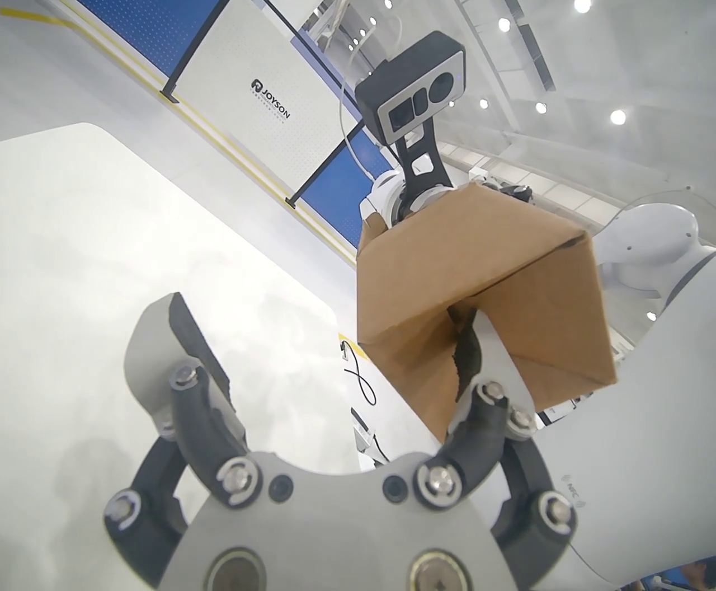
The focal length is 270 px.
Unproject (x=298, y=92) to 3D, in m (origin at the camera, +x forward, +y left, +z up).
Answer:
(2.382, 0.395, 1.902)

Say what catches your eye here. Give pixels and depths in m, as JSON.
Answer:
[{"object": "smooth grey palm plate", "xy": [337, 531], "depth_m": 0.049}]

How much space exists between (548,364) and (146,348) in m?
0.150

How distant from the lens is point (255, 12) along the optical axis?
2005mm

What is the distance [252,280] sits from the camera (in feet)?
1.635

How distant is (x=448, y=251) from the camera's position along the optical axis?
108mm

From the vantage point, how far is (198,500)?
223mm

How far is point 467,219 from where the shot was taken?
118mm

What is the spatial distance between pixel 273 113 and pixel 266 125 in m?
0.130

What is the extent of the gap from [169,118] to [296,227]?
135.7 cm

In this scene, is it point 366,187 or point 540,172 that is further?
point 540,172

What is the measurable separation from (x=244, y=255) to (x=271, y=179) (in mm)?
2700

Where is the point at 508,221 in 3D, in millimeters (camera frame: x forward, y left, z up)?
(99, -63, 30)

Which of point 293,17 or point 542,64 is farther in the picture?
point 542,64

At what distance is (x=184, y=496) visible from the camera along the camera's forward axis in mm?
218

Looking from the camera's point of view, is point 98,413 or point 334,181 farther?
point 334,181

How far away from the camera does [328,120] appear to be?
2543mm

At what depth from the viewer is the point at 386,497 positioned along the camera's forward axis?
5.5 cm
